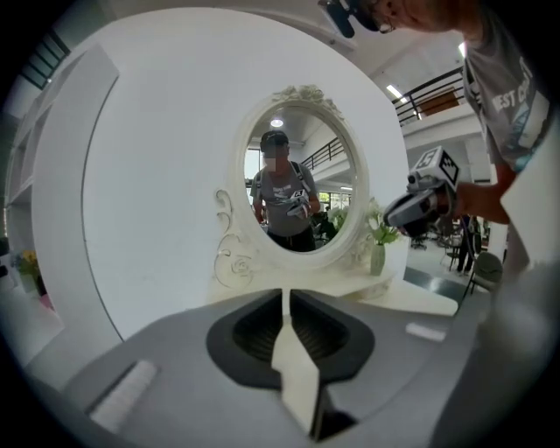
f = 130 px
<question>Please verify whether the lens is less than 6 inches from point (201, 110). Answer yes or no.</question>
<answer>no</answer>
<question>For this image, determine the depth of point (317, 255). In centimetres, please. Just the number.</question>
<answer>49.3</answer>
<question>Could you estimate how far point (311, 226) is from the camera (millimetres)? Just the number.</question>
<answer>511</answer>
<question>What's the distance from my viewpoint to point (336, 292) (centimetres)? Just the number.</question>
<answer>43.9</answer>
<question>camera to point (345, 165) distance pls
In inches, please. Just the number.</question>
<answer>20.6</answer>
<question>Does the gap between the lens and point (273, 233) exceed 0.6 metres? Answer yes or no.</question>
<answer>no</answer>
